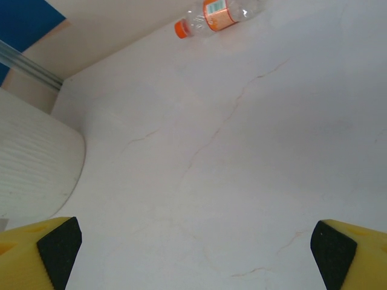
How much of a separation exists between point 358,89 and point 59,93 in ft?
2.608

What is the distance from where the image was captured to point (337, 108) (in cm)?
25.9

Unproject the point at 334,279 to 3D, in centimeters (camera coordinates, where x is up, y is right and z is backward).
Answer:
(-4.7, 4.9, -8.2)

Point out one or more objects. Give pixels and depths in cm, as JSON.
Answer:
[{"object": "bottle", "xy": [218, 15], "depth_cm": 37.8}]

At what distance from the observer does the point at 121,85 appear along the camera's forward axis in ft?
1.801

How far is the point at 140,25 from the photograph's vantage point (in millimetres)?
561

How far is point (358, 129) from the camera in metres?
0.239

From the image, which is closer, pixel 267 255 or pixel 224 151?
pixel 267 255

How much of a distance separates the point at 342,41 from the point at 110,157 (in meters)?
0.412

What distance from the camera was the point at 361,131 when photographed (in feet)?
0.777

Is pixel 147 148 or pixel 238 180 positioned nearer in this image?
pixel 238 180

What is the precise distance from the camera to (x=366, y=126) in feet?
0.775

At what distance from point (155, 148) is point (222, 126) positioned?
0.409ft

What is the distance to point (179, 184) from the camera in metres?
0.340

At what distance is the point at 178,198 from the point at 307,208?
0.164 meters

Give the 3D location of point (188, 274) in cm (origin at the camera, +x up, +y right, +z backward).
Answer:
(-15.3, -0.5, -27.8)

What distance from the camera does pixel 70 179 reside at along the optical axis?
18.96 inches
